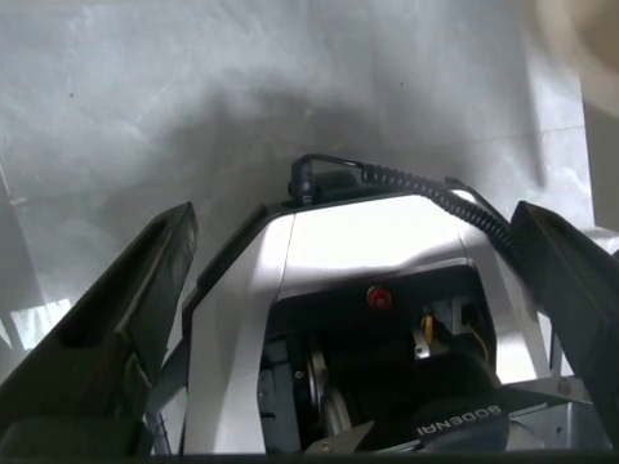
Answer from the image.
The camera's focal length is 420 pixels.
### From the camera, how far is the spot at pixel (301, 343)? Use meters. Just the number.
0.520

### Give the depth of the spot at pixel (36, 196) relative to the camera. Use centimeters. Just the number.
60.3

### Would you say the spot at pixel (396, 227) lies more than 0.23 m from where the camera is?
Yep.

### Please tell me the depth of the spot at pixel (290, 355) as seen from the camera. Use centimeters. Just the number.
52.0

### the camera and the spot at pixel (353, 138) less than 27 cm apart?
Nope.

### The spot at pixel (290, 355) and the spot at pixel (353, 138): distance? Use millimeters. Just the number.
350

